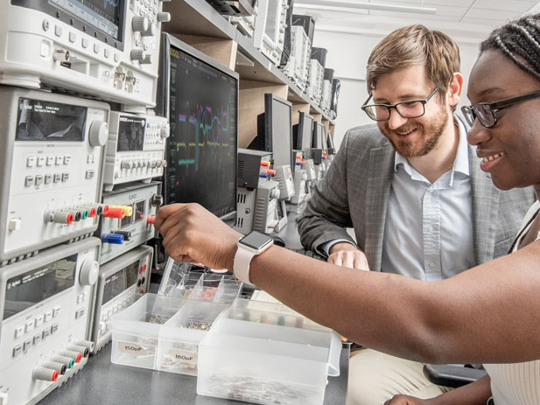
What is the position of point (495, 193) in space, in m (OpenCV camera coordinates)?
(0.69, -0.03, 1.69)

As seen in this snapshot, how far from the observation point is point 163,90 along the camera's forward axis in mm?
1237

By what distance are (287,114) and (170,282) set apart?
1.82 m

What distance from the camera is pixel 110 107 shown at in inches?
41.0

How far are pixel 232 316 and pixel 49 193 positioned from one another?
0.46 meters

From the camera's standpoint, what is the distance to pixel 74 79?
0.79m

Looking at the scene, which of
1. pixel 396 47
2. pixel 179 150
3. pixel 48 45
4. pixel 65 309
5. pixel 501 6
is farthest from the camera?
pixel 501 6

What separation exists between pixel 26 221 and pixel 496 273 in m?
0.59

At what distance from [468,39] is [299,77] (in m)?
6.48

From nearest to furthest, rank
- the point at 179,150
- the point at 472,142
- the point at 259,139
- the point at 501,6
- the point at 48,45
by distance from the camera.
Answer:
the point at 48,45 → the point at 472,142 → the point at 179,150 → the point at 259,139 → the point at 501,6

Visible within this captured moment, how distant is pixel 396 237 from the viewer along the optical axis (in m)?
1.81

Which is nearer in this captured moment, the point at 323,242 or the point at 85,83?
the point at 85,83

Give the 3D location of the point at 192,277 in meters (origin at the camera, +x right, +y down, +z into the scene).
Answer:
(-0.19, 0.19, 1.46)

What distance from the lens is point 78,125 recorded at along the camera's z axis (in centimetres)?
86

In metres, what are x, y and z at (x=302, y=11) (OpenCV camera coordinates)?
(0.48, -2.74, 8.20)

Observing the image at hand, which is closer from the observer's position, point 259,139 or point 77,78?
point 77,78

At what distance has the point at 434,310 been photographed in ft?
2.32

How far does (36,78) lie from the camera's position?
2.36 ft

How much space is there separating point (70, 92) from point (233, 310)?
20.0 inches

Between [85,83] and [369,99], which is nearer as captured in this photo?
[85,83]

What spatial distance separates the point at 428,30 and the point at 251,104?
5.13 feet

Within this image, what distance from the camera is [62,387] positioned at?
3.03ft

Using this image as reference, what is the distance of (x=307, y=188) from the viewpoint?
368 cm
